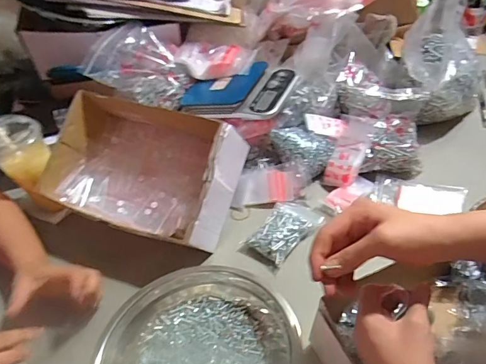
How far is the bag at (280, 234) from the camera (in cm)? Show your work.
Edges: (308, 204), (260, 260)
Real span ≈ 12.1 cm
Apparent span = sqrt((308 - 260)^2 + (260 - 204)^2) = 74 px
Focal length ≈ 400 px
Depth = focal length * real span / apparent span = 400 * 12.1 / 74 = 65.4 cm
